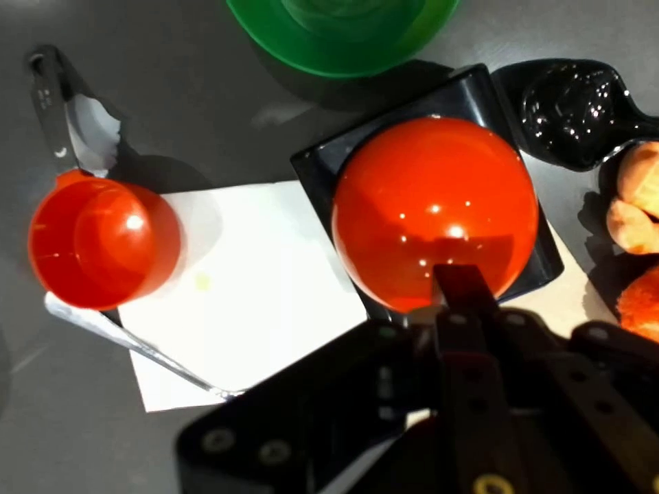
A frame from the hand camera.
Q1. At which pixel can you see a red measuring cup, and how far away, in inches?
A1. (104, 240), 12.8 in

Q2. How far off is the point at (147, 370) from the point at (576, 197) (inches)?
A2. 11.9 in

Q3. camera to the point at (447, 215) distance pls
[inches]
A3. 7.5 in

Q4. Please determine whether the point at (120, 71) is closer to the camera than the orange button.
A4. not in the image

